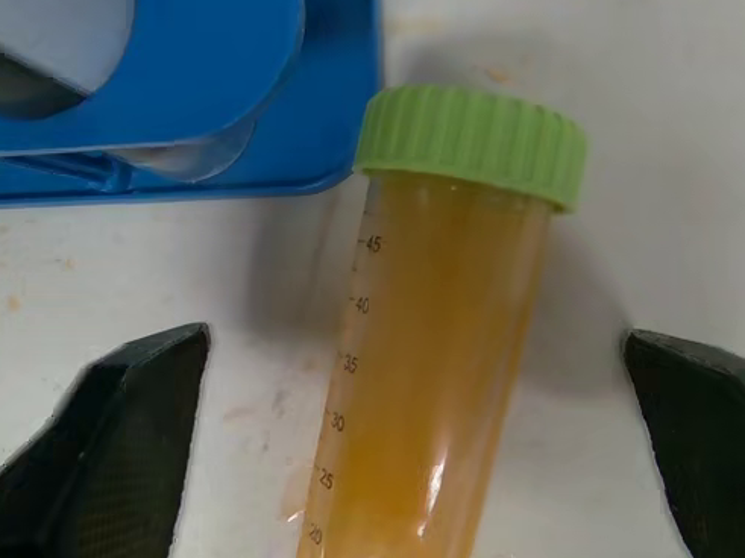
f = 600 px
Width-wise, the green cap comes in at 1.2 cm.
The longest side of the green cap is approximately 3.3 cm.
